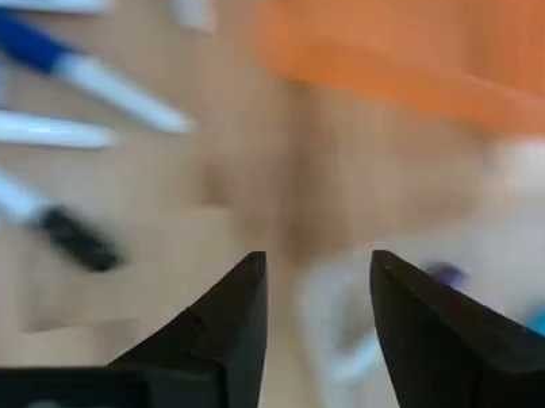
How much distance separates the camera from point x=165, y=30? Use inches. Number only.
8
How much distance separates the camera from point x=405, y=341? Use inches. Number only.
4
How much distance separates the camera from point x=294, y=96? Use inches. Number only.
8
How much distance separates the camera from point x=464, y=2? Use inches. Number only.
9
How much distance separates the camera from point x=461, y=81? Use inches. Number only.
9
